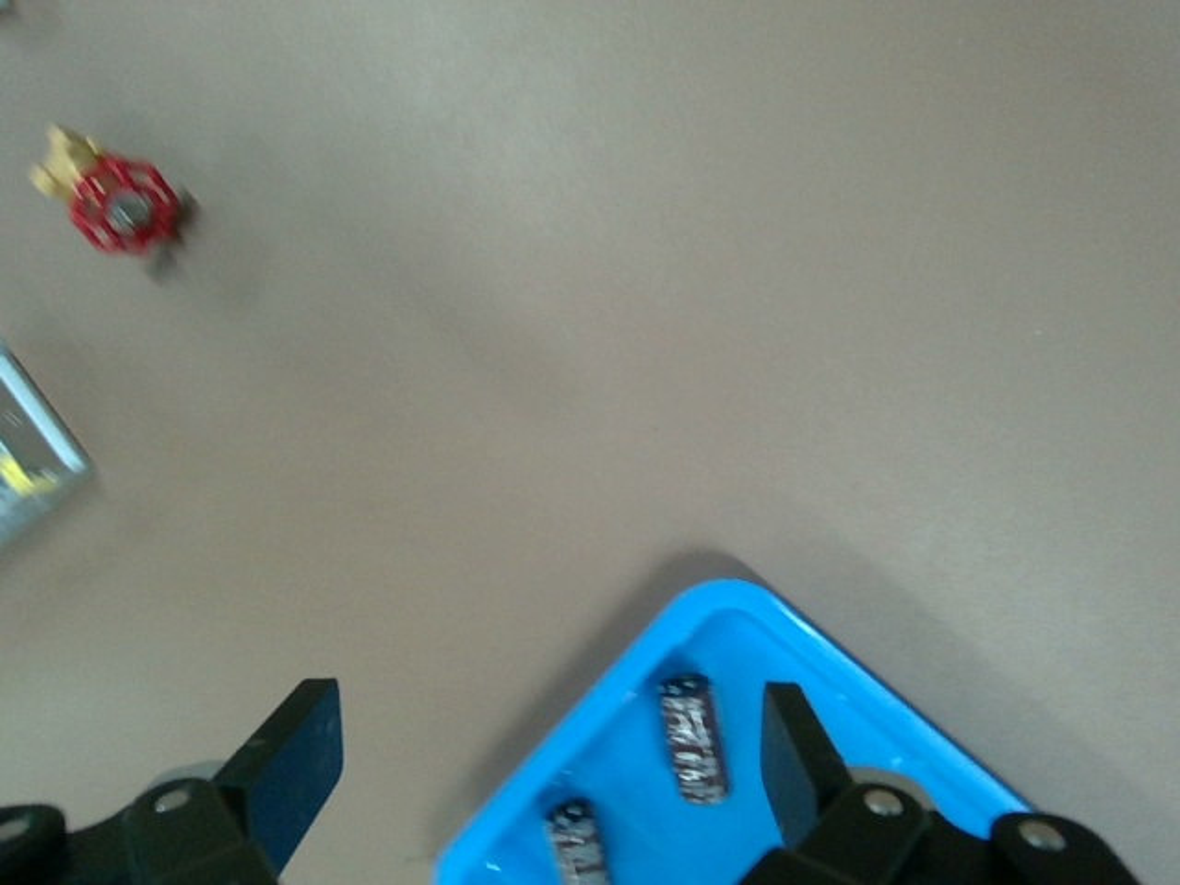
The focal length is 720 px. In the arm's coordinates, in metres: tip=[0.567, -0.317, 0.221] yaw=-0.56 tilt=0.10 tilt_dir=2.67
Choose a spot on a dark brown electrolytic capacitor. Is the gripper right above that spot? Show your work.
Dark brown electrolytic capacitor: pixel (686, 696)
Where the gripper would land: (619, 523)
Error right in the image ≈ 0.035 m
Error up in the image ≈ -0.084 m
Image right, in the arm's axes = (cos(yaw), sin(yaw)) = (cos(-0.56), sin(-0.56)) = (0.847, -0.531)
Image up, in the arm's axes = (-sin(yaw), cos(yaw)) = (0.531, 0.847)
Move = error right × image right + error up × image up = 0.035 × (0.847, -0.531) + (-0.084) × (0.531, 0.847) = (-0.015, -0.090) m
Target = tip + move = (0.567, -0.317) + (-0.015, -0.090) = (0.552, -0.407) m
Distance to move = √((-0.015)² + (-0.090)²) = 0.091 m
Lined up (within 0.02 m)? 0.091 ≥ 0.02, so no
